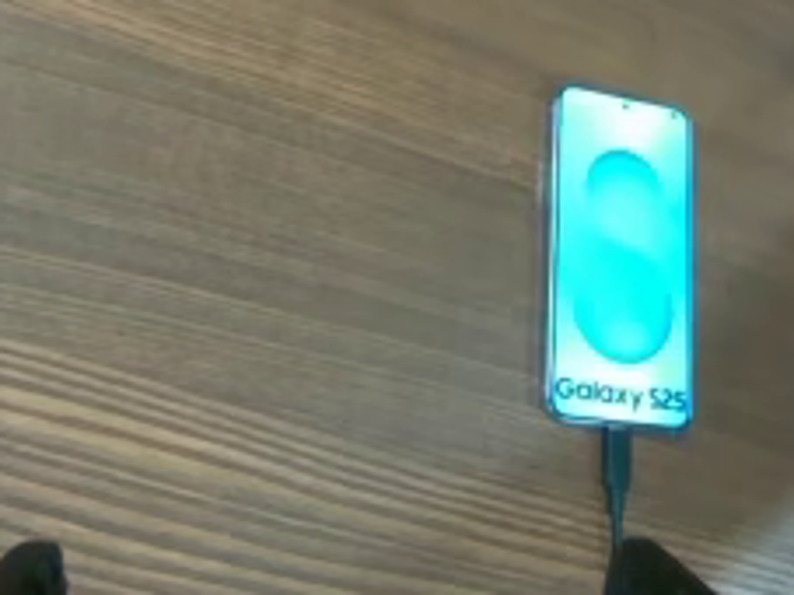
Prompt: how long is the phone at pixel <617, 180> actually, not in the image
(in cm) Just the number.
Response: 14.4

